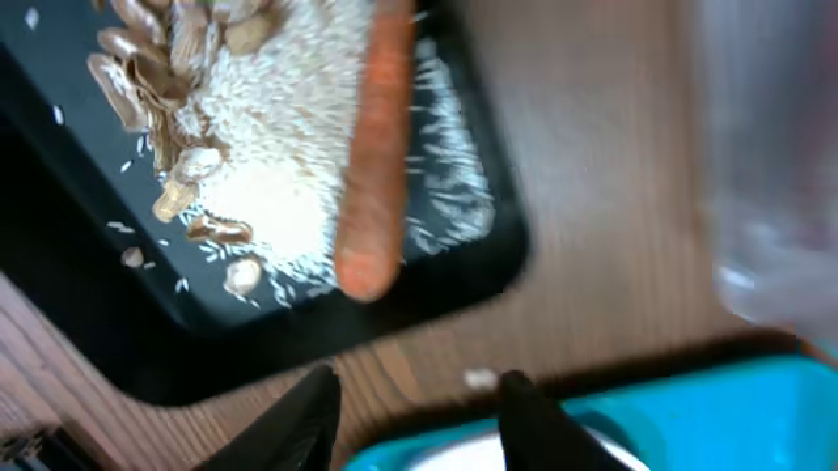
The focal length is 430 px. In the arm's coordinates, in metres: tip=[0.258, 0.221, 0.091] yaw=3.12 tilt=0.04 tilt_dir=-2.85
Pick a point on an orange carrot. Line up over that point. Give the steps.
Orange carrot: at (373, 172)
Spot straight below the gripper: (409, 224)
Offset right in the image: about -0.015 m
Offset up in the image: about 0.024 m
Image right, in the arm's axes = (cos(yaw), sin(yaw)) = (cos(3.12), sin(3.12)) = (-1.000, 0.022)
Image up, in the arm's axes = (-sin(yaw), cos(yaw)) = (-0.022, -1.000)
Move = offset right * image right + offset up * image up = -0.015 * (-1.000, 0.022) + 0.024 * (-0.022, -1.000) = (0.014, -0.024) m
Target = tip + move = (0.258, 0.221) + (0.014, -0.024) = (0.272, 0.197) m
Distance to move = sqrt(0.014^2 + (-0.024)^2) = 0.028 m
Lined up already (within 0.02 m)? 0.028 >= 0.02, so no
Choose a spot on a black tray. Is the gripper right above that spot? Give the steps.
Black tray: at (79, 301)
Spot straight below the gripper: (409, 224)
Offset right in the image: about -0.137 m
Offset up in the image: about -0.028 m
Image right, in the arm's axes = (cos(yaw), sin(yaw)) = (cos(3.12), sin(3.12)) = (-1.000, 0.022)
Image up, in the arm's axes = (-sin(yaw), cos(yaw)) = (-0.022, -1.000)
Move = offset right * image right + offset up * image up = -0.137 * (-1.000, 0.022) + (-0.028) * (-0.022, -1.000) = (0.138, 0.025) m
Target = tip + move = (0.258, 0.221) + (0.138, 0.025) = (0.396, 0.246) m
Distance to move = sqrt(0.138^2 + 0.025^2) = 0.140 m
Lined up (within 0.02 m)? 0.140 >= 0.02, so no
